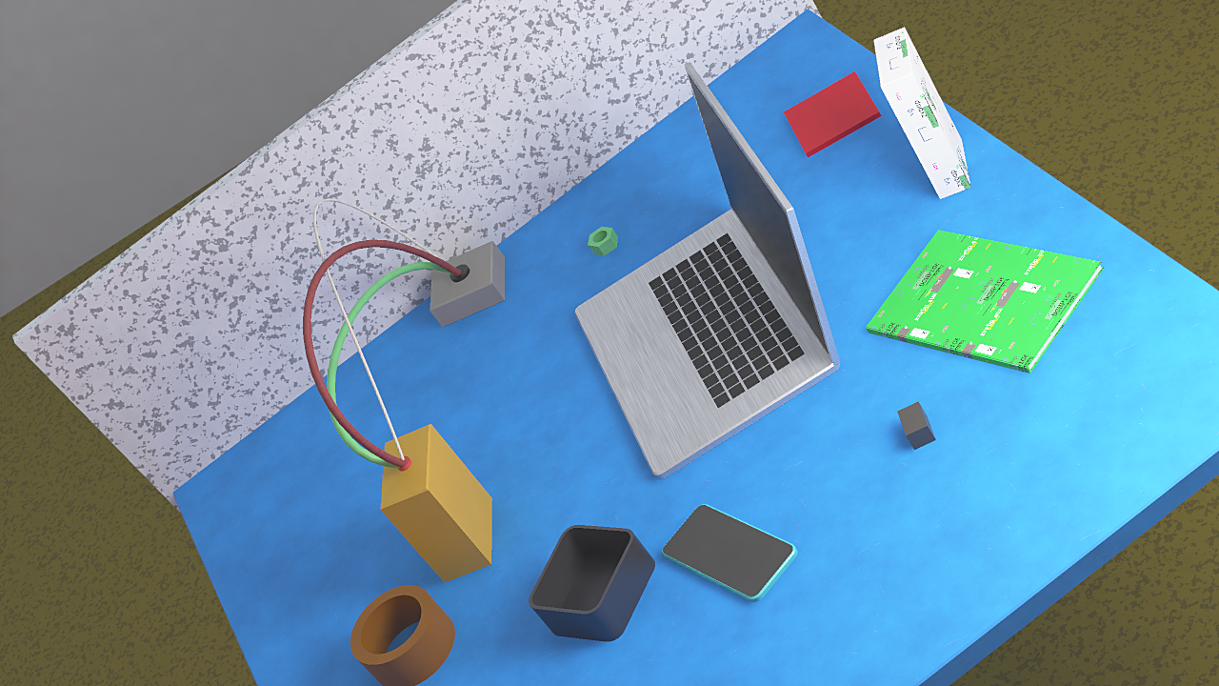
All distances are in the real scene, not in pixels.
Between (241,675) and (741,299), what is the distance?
154.5 centimetres

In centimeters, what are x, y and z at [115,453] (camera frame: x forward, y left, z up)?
(419.6, 100.4, -22.5)

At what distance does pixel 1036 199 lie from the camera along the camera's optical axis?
2.243 meters

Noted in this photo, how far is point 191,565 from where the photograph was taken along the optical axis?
3.814 meters

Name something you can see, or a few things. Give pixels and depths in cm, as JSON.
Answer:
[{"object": "nut", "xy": [603, 241], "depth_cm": 254.7}]

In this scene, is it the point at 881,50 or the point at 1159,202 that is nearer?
the point at 881,50

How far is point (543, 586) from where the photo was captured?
7.026 feet

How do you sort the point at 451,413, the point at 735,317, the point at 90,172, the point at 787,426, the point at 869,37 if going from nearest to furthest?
the point at 787,426 → the point at 735,317 → the point at 451,413 → the point at 869,37 → the point at 90,172

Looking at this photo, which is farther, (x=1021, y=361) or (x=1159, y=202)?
(x=1159, y=202)

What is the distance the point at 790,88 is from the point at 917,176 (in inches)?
11.80

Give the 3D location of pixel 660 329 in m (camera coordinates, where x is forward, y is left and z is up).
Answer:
(2.385, -0.059, 0.016)

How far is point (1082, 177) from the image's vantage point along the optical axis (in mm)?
3359

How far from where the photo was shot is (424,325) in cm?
264.2

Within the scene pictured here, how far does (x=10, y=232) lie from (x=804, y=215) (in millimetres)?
2803

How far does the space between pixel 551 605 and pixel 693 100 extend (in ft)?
2.681

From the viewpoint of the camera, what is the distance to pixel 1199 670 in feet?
8.618

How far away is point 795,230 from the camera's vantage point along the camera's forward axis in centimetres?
209.3

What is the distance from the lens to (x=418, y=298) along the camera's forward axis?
2.675 m
